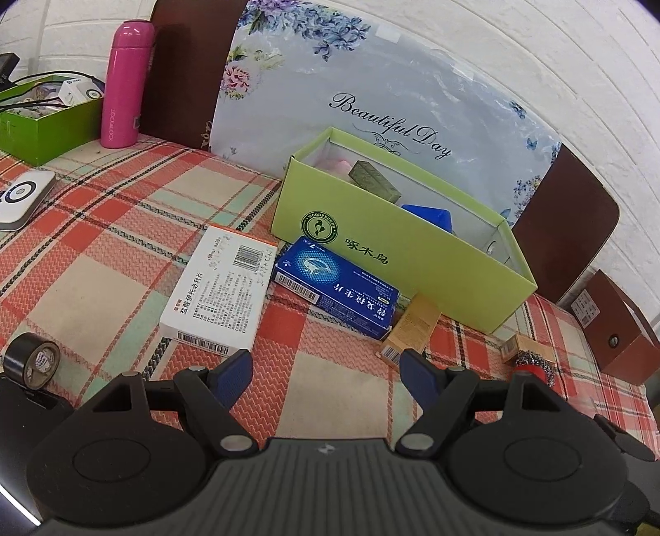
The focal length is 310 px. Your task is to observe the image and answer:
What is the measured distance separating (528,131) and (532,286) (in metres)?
0.234

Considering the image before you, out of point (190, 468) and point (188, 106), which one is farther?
point (188, 106)

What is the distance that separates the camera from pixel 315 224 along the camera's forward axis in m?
0.289

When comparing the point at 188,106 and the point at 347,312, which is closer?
the point at 347,312

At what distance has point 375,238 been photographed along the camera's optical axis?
0.283 metres

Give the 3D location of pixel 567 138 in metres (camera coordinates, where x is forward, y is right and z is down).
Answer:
(0.327, 0.377, -0.219)

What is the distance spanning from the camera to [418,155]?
38.0cm

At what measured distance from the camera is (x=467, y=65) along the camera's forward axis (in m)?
0.306

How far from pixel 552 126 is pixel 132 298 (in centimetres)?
56.1

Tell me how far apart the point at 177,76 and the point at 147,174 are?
175mm

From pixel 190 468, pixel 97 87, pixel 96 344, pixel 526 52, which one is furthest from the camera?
pixel 97 87

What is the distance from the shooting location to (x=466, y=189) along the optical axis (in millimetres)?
395

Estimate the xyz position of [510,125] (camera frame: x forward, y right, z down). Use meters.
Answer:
(0.326, 0.253, -0.211)

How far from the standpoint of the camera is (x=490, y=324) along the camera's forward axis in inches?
12.21

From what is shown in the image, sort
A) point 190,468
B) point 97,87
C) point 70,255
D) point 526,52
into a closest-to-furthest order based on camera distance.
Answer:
point 190,468 → point 70,255 → point 526,52 → point 97,87

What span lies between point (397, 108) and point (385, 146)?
2.24 inches

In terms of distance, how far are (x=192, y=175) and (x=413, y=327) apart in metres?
0.311

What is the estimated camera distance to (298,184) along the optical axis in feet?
0.879

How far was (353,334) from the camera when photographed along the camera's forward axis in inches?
10.15

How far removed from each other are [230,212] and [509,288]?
0.303 meters

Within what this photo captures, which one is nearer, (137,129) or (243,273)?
(243,273)

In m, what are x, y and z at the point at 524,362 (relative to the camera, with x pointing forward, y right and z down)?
(0.268, 0.212, 0.088)

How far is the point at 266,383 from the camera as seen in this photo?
0.658 feet
